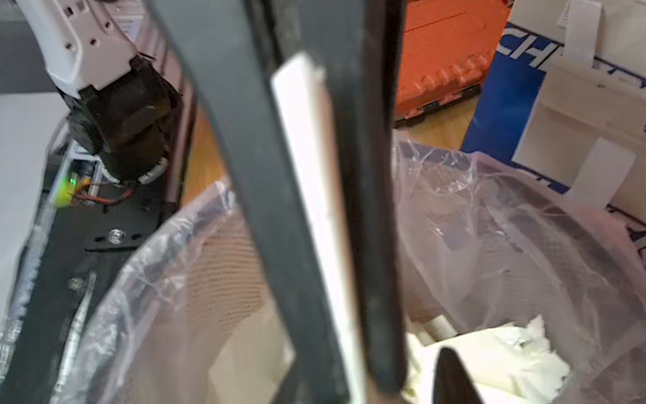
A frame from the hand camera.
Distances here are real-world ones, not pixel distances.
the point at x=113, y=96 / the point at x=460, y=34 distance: 42.5 cm.
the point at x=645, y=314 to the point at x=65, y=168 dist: 54.4 cm.
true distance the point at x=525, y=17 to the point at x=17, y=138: 57.8 cm.
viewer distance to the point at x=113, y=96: 45.6 cm.
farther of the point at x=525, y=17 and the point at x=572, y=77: The point at x=525, y=17.
